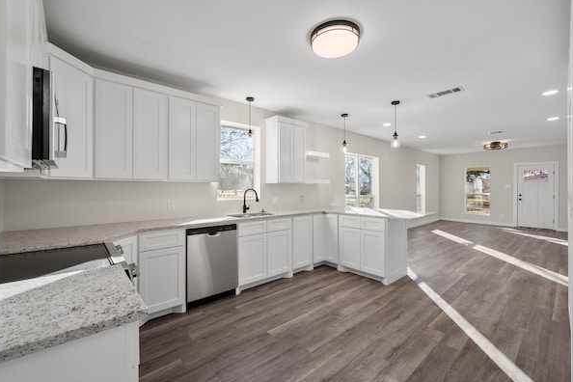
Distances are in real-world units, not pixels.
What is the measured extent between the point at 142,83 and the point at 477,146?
8455 mm

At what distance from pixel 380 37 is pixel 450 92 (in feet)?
6.11

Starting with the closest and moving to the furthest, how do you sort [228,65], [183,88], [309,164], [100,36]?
[100,36] < [228,65] < [183,88] < [309,164]

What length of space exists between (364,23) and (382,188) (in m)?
5.27

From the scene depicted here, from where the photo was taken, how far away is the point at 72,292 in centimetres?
97

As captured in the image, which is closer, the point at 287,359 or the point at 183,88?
the point at 287,359

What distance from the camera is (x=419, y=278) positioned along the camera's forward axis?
3.74 m

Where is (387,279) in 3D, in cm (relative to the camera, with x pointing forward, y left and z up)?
(350, -132, -116)

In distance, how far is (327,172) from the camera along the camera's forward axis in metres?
5.31

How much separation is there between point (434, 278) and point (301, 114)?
3.20 m

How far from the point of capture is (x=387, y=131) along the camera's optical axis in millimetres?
5803

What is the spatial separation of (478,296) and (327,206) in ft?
8.75

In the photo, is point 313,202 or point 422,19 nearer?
point 422,19

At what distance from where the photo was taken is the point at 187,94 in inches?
118

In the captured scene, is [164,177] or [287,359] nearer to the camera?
[287,359]

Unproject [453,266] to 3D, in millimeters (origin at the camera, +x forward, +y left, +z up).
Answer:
(4244, -2654, -1199)

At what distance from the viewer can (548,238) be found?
254 inches

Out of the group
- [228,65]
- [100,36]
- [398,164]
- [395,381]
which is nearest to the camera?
[395,381]

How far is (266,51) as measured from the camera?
245 centimetres

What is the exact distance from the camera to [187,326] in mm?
2467

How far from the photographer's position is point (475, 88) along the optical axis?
3.33m

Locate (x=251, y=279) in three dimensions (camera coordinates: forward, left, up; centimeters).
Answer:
(328, 44, -109)

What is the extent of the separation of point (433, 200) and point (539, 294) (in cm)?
657
